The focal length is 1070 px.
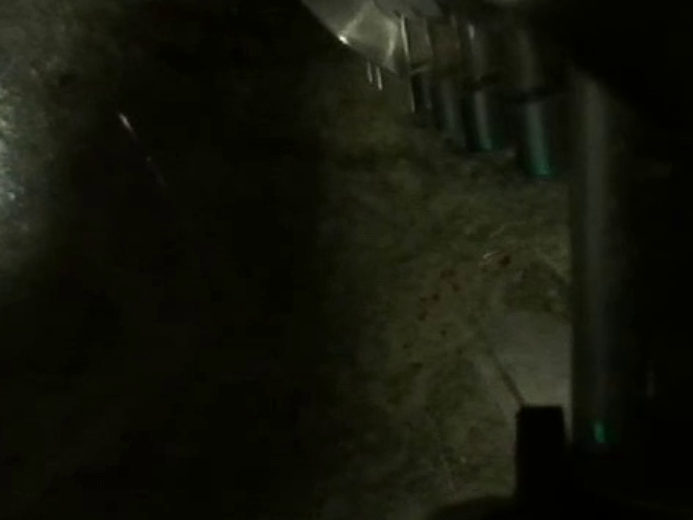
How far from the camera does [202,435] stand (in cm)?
45.4

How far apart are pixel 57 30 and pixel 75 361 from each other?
125 mm

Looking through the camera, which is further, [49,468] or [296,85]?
[49,468]

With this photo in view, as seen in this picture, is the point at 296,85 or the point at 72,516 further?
the point at 72,516

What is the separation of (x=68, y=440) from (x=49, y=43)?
15.4 cm

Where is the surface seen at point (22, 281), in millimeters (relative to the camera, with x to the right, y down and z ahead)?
(-122, 10, 437)

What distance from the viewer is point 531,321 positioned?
1.478ft

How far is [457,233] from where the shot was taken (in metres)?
0.441

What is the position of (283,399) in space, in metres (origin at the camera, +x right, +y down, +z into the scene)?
(-0.025, 0.058, 0.453)

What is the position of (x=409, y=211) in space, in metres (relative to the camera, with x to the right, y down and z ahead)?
(0.026, -0.019, 0.438)

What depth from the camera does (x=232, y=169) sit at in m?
0.432

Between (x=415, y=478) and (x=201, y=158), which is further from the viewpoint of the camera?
(x=415, y=478)

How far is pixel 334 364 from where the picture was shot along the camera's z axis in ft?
1.477

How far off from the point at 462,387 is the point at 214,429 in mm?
104

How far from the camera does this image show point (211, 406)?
45.2 centimetres

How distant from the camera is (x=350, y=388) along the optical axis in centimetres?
45.3

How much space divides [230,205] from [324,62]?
0.066 meters

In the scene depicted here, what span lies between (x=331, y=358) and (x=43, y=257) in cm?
11.7

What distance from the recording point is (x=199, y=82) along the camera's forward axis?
425 millimetres

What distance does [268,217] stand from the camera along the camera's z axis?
43.6 centimetres

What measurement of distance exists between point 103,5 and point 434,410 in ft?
0.663
